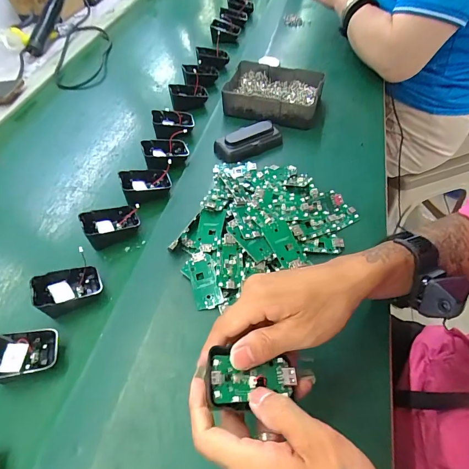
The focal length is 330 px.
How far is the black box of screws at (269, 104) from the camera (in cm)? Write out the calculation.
Endpoints: (224, 85), (319, 102)
Physical size ≈ 17.2 cm
Size in pixels = √((319 − 224)² + (102 − 85)²) = 97 px
Distance from the camera = focal length × physical size ÷ size in pixels = 330 × 17.2 ÷ 97 = 58.5 cm
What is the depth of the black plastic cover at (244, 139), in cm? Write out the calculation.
Endpoints: (214, 154), (279, 130)
Physical size ≈ 10.8 cm
Size in pixels = √((279 − 214)² + (154 − 130)²) = 69 px
Distance from the camera = focal length × physical size ÷ size in pixels = 330 × 10.8 ÷ 69 = 51.7 cm
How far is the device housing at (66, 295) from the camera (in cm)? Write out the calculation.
Endpoints: (32, 301), (102, 281)
Physical size ≈ 8.3 cm
Size in pixels = √((102 − 32)² + (301 − 281)²) = 73 px
Distance from the camera = focal length × physical size ÷ size in pixels = 330 × 8.3 ÷ 73 = 37.5 cm
